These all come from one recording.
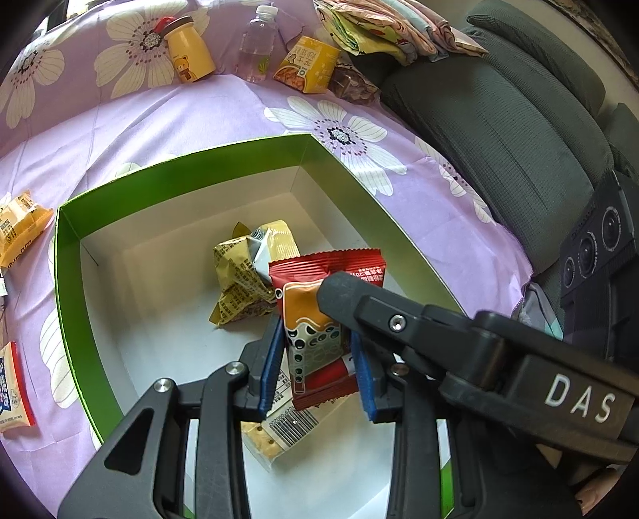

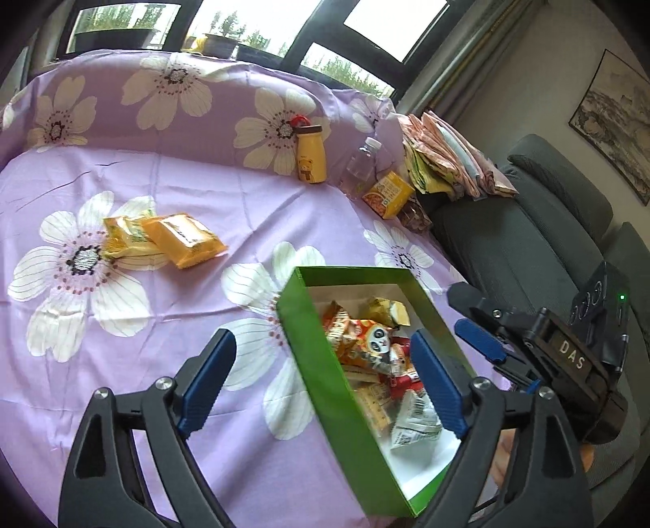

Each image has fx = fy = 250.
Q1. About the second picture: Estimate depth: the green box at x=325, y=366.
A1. That's 20.7 cm.

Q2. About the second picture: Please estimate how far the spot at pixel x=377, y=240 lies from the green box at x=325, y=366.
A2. I get 37.8 cm.

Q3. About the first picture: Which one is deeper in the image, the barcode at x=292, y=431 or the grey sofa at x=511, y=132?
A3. The grey sofa is further.

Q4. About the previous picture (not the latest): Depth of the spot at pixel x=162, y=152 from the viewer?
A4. 20.7 cm, roughly.

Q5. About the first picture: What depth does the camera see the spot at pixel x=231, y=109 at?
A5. I'd say 27.7 cm.

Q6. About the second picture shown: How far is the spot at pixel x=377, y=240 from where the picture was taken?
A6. 53.8 cm from the camera.

